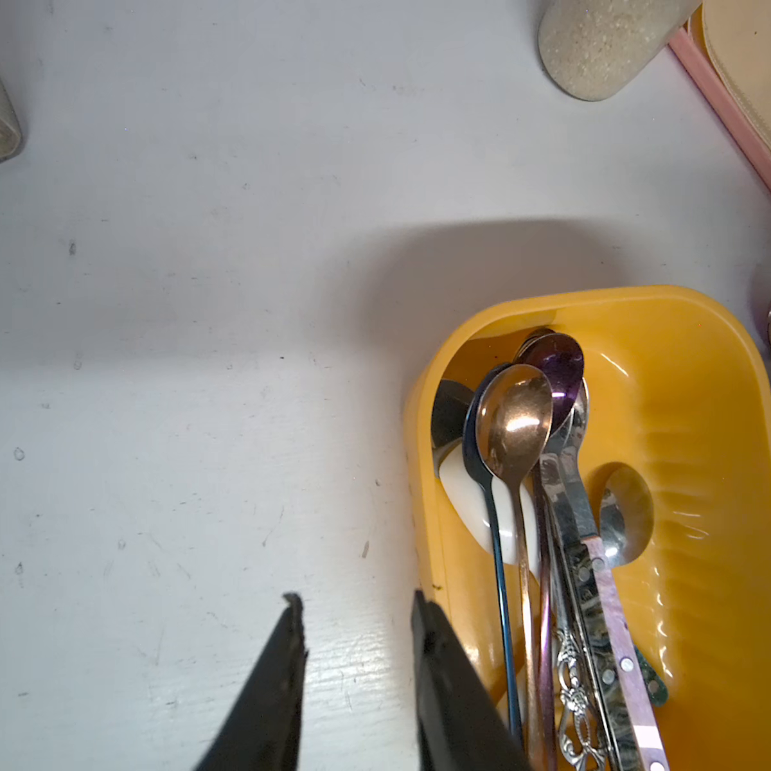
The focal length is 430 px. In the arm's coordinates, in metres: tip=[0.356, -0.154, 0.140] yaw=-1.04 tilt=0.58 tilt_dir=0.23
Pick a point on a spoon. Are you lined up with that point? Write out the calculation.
Spoon: pixel (518, 403)
Spot straight below the gripper: (311, 506)
Error right in the picture ≈ 0.091 m
Error up in the picture ≈ 0.047 m
Picture right, in the arm's axes = (cos(yaw), sin(yaw)) = (cos(-1.04), sin(-1.04)) = (0.506, -0.862)
Picture up, in the arm's axes = (-sin(yaw), cos(yaw)) = (0.862, 0.506)
Move = error right × picture right + error up × picture up = 0.091 × (0.506, -0.862) + 0.047 × (0.862, 0.506) = (0.087, -0.055) m
New position = tip + move = (0.356, -0.154) + (0.087, -0.055) = (0.443, -0.209) m
Length of the move = √(0.087² + (-0.055)²) = 0.103 m
Lined up (within 0.02 m)? 0.103 ≥ 0.02, so no
